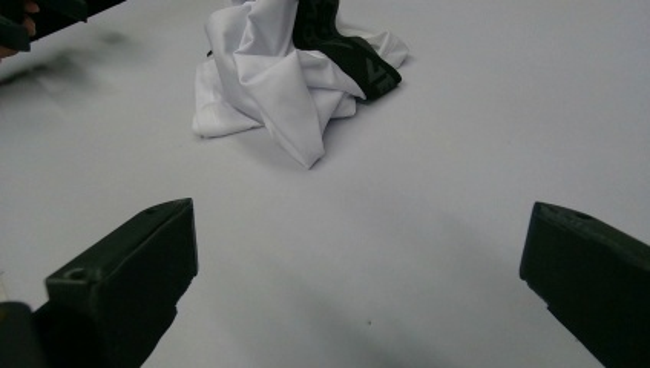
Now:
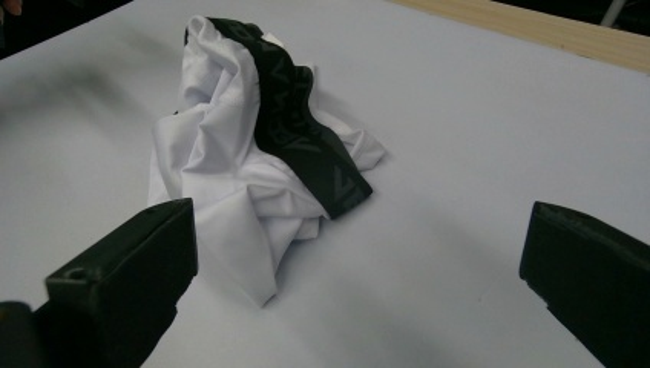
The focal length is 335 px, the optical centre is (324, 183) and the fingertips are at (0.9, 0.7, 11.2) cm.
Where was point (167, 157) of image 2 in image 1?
[221, 42]
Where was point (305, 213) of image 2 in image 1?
[345, 87]
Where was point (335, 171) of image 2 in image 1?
[366, 60]
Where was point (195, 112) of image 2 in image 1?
[243, 7]
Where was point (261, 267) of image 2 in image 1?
[310, 128]
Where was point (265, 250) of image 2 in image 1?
[313, 112]
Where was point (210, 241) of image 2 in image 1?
[266, 98]
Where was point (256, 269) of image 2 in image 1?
[306, 128]
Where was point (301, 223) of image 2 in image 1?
[341, 96]
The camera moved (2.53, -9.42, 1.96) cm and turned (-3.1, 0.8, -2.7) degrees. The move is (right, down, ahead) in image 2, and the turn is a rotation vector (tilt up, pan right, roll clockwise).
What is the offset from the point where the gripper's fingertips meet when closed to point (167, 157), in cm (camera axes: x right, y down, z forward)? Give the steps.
In image 1: (221, 42)
Lens distortion: small
Corrected for the turn = (221, 42) rotated by (3.1, -0.8, 2.7) degrees = (221, 14)
Disparity in y = 14 - 157 = -143 px
Pixels from centre = 14 - 183 = -169 px
Depth = (focal length · move down - pixels from centre · move ahead) / disparity = (335 · (-9.42) - (-169) · 1.96) / (-143) = (-3155.7 - (-331.24)) / (-143) = -2824.46 / (-143) = 19.8 cm
Right of the camera = (x - centre x) · depth / focal length = (167 - 324) · 19.8 / 335 = -9.3 cm
Down from the camera = (y - centre y) · depth / focal length = (157 - 183) · 19.8 / 335 = -1.5 cm
From the fingertips = (right, down, depth) - fingertips = (-9.3, -1.5, 19.8) - (0.9, 0.7, 11.2) = (-10.2, -2.2, 8.6) cm
Between the fingers? no
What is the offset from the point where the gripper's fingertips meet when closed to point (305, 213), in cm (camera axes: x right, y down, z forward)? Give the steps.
In image 1: (345, 87)
Lens distortion: small
Corrected for the turn = (345, 87) rotated by (3.1, -0.8, 2.7) degrees = (346, 68)
Disparity in y = 68 - 213 = -145 px
Pixels from centre = 68 - 183 = -115 px
Depth = (focal length · move down - pixels from centre · move ahead) / disparity = (335 · (-9.42) - (-115) · 1.96) / (-145) = (-3155.7 - (-225.4)) / (-145) = -2930.3 / (-145) = 20.2 cm
Right of the camera = (x - centre x) · depth / focal length = (305 - 324) · 20.2 / 335 = -1.1 cm
Down from the camera = (y - centre y) · depth / focal length = (213 - 183) · 20.2 / 335 = 1.8 cm
From the fingertips = (right, down, depth) - fingertips = (-1.1, 1.8, 20.2) - (0.9, 0.7, 11.2) = (-2.0, 1.1, 9.0) cm
Between the fingers? no
